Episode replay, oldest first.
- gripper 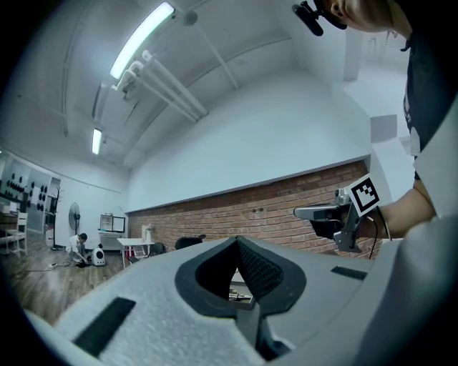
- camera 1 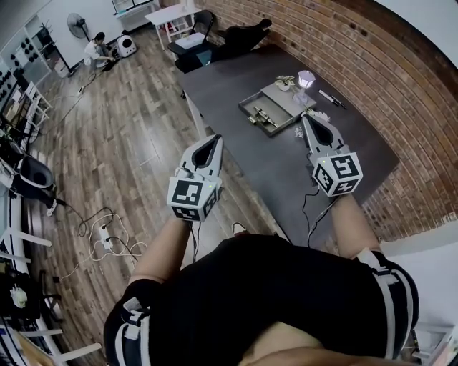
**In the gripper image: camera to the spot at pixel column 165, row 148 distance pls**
around 1.99 m

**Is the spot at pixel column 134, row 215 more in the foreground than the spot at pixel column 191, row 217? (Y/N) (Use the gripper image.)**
N

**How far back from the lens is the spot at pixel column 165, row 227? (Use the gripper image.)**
around 1.56 m

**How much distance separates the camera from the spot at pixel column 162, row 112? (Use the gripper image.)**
around 1.70 m

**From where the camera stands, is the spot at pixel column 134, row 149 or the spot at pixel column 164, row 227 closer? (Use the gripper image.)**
the spot at pixel column 164, row 227

